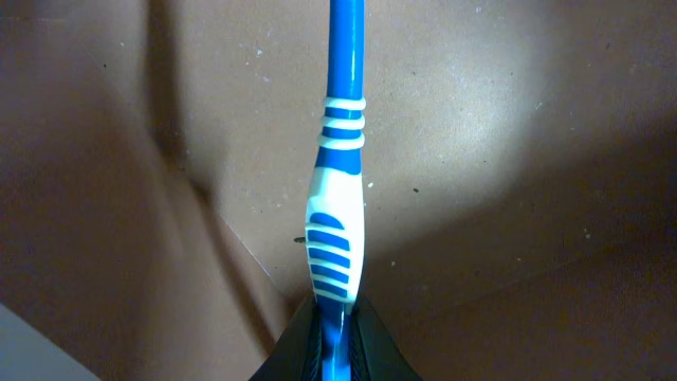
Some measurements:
The distance from the camera to the spot at pixel (169, 320) is 104 mm.
The depth at the spot at pixel (528, 65) is 121 mm.
For the spot at pixel (201, 198) versus the spot at pixel (153, 30), closer to the camera is the spot at pixel (153, 30).
Relative to the camera, the spot at pixel (208, 121) sits at a depth of 133 mm.
Relative to the camera, the spot at pixel (449, 185) sits at a depth of 143 mm.
Measured from the camera, the spot at pixel (403, 225) is 152 mm away.
